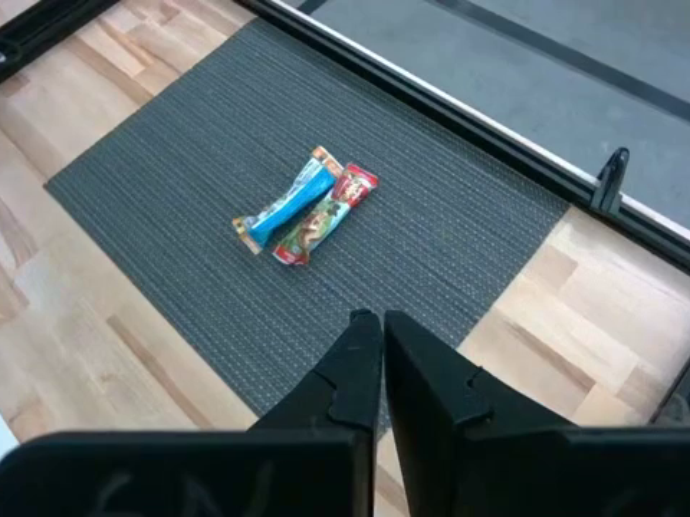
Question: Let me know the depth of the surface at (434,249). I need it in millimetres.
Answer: 468

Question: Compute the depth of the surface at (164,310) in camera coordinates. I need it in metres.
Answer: 0.469

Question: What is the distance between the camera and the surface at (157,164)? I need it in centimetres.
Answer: 55.0

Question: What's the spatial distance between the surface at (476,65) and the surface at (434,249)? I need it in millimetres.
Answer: 1468

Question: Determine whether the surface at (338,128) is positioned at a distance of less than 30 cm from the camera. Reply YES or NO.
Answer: NO

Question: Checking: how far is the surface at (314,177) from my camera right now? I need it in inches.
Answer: 19.4

